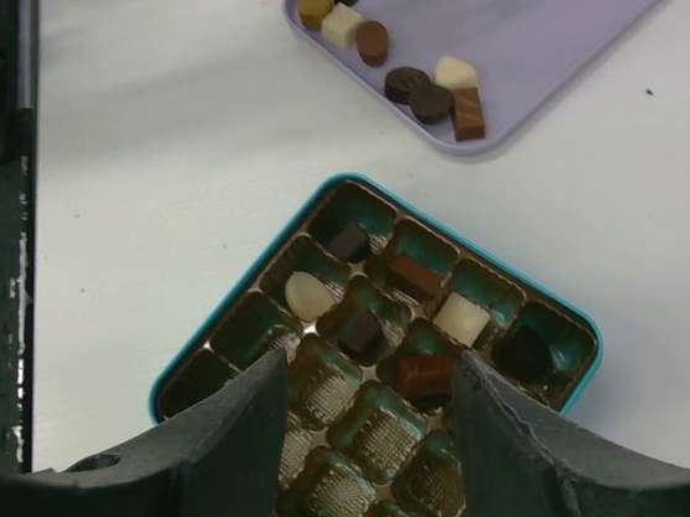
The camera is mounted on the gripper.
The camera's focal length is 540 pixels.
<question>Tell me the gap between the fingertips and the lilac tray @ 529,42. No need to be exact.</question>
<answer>Approximately 34 centimeters</answer>
